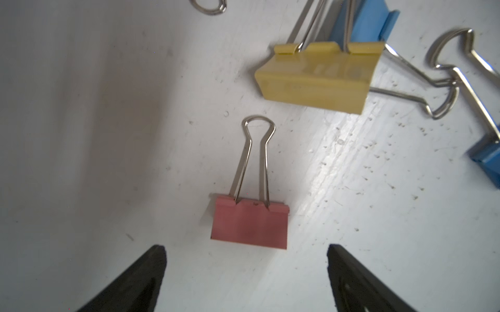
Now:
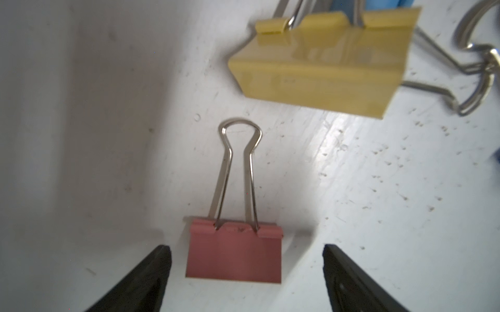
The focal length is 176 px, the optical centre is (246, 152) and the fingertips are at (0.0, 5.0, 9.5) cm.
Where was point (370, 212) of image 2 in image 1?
[362, 198]
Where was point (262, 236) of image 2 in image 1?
[272, 210]
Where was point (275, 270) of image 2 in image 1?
[282, 238]
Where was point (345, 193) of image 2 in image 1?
[341, 180]
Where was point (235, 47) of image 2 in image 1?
[258, 62]
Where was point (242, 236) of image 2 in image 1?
[256, 209]
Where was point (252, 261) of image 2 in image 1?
[264, 230]
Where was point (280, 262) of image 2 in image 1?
[287, 232]
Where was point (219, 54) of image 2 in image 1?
[246, 68]
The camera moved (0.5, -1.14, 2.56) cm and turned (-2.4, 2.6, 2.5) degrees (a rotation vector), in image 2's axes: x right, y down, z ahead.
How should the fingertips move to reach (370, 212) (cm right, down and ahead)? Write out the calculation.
Same point in image 1: (362, 198)
Lens distortion: small
Corrected for the turn = (362, 198) rotated by (2.4, -2.6, -2.5) degrees = (352, 184)
Disparity in y = 184 - 212 = -28 px
Pixels from centre = 184 - 152 = 32 px
Depth = (focal length * move down - pixels from centre * move ahead) / disparity = (176 * (-1.14) - 32 * 2.56) / (-28) = (-200.64 - 81.92) / (-28) = -282.56 / (-28) = 10.1 cm
Right of the camera = (x - centre x) * depth / focal length = (370 - 246) * 10.1 / 176 = 7.1 cm
Down from the camera = (y - centre y) * depth / focal length = (212 - 152) * 10.1 / 176 = 3.4 cm
Offset = (right, down, depth) - fingertips = (7.1, 3.4, 10.1) - (0.0, 5.0, 9.5) = (7.1, -1.6, 0.6) cm
Would the fingertips close on that exact spot? no
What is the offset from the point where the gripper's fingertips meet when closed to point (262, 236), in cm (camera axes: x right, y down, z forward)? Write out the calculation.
Same point in image 1: (272, 210)
Lens distortion: small
Corrected for the turn = (272, 210) rotated by (2.4, -2.6, -2.5) degrees = (266, 201)
Disparity in y = 201 - 236 = -35 px
Pixels from centre = 201 - 152 = 49 px
Depth = (focal length * move down - pixels from centre * move ahead) / disparity = (176 * (-1.14) - 49 * 2.56) / (-35) = (-200.64 - 125.44) / (-35) = -326.08 / (-35) = 9.3 cm
Right of the camera ~ 0.8 cm
Down from the camera ~ 4.2 cm
Offset = (right, down, depth) - fingertips = (0.8, 4.2, 9.3) - (0.0, 5.0, 9.5) = (0.8, -0.8, -0.2) cm
Would the fingertips close on that exact spot? yes
